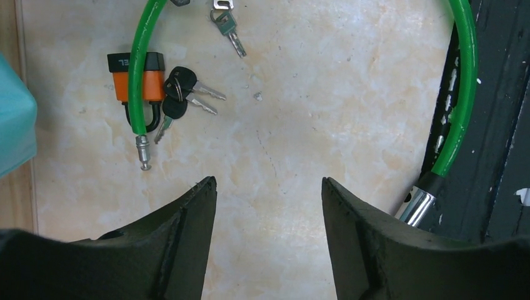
Prompt: Give the along-axis distance from the fingertip plane to the key seen at (x=225, y=22).
(A) 6.4 in
(B) 3.5 in
Response: A

Prompt: The key seen at (x=225, y=22) right of the gripper?
(A) Yes
(B) No
Response: B

